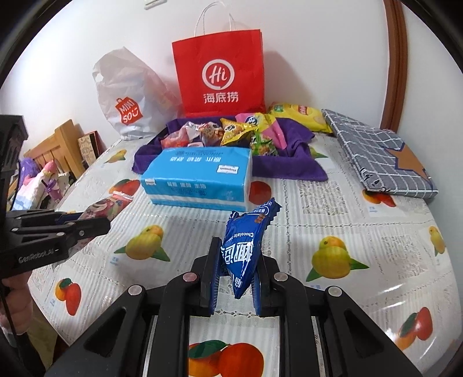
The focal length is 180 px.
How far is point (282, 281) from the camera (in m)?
0.07
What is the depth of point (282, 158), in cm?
27.5
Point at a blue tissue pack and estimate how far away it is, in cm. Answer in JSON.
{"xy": [209, 177], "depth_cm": 21.8}
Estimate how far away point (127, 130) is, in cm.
46.3
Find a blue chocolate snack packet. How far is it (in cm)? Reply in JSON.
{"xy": [240, 249], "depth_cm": 8.7}
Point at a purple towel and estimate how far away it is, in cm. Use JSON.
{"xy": [293, 162], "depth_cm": 27.3}
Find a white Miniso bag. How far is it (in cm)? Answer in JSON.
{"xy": [135, 101], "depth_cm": 39.2}
